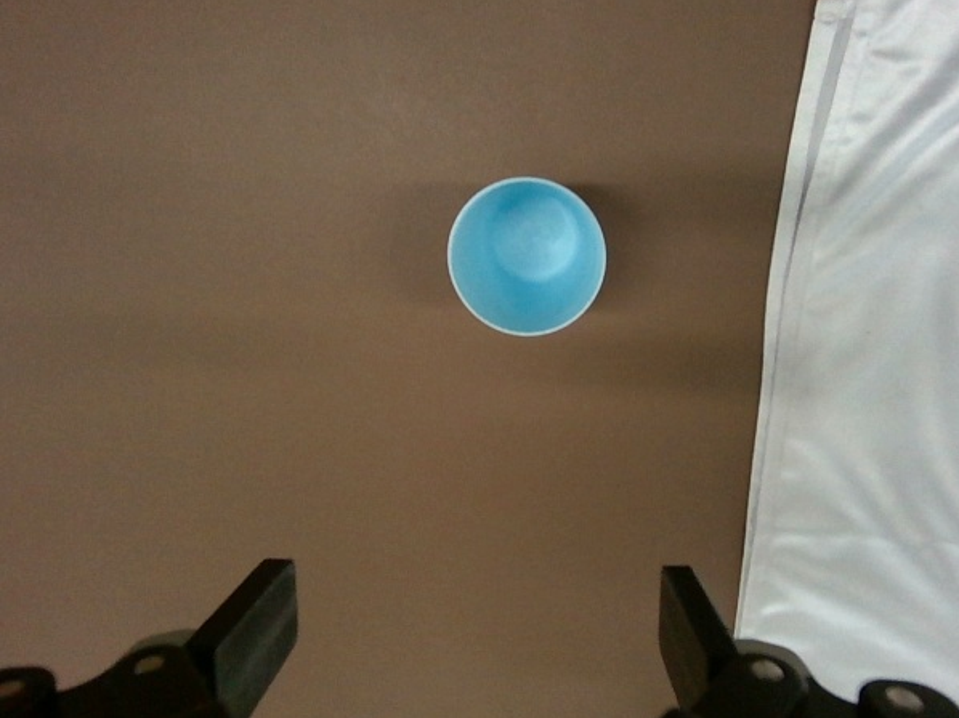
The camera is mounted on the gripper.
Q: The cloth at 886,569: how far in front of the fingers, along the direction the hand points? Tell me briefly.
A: Around 25.3 cm to go.
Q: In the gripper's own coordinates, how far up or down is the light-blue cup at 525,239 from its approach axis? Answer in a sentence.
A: Move 11.6 cm up.
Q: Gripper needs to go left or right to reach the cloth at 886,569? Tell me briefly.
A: Looks like right.
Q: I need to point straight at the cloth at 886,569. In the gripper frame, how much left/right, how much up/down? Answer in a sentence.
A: It's 26.4 cm right and 10.6 cm down.
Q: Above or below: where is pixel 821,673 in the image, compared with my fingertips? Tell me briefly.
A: In the image, pixel 821,673 is below the fingertips.
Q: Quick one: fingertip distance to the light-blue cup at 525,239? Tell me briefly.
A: Approximately 25.3 cm.
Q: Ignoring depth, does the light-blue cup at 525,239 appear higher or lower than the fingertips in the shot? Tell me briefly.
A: In the shot, the light-blue cup at 525,239 appears higher than the fingertips.
